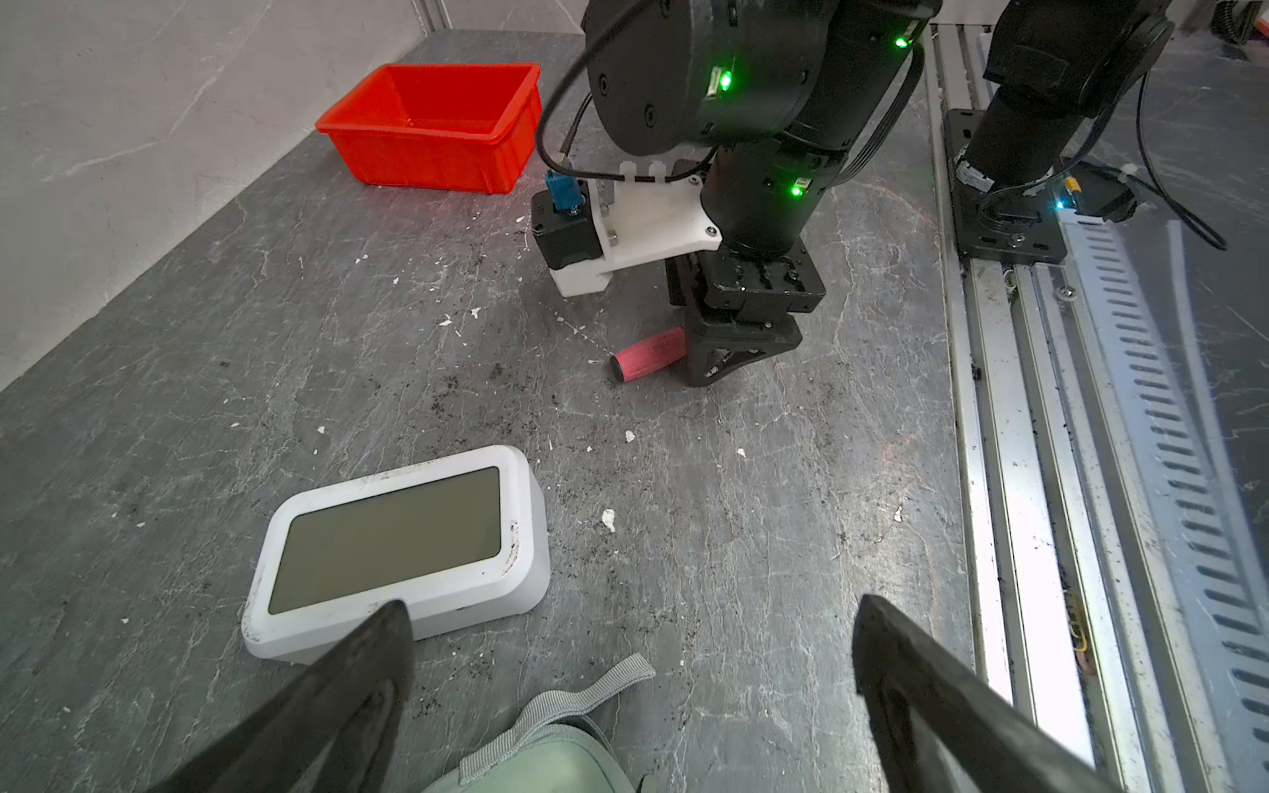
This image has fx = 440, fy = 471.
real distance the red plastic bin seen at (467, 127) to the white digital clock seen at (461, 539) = 46.7 centimeters
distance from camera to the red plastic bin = 51.3 centimeters
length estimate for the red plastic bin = 21.5 centimeters
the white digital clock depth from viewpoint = 22.1 centimeters
